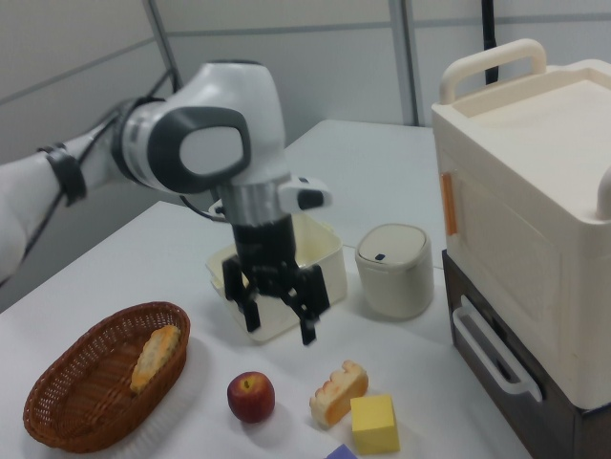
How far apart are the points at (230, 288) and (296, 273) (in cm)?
11.4
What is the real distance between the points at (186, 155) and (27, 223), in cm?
16.3
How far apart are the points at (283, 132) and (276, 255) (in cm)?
14.4
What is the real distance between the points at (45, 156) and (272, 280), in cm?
28.7
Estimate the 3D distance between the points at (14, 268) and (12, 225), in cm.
4.0
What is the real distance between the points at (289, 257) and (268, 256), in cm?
2.8
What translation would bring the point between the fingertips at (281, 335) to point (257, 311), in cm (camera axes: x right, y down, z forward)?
-3.3, -2.8, 2.4
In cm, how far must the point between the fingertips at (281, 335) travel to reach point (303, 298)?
6.9
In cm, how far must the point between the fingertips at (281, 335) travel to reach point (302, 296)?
7.5
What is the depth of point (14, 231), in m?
0.509
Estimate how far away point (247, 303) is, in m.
0.766
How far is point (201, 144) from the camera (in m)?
0.579
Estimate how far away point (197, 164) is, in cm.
58.1
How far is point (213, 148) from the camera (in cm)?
58.7
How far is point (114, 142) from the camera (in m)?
0.635
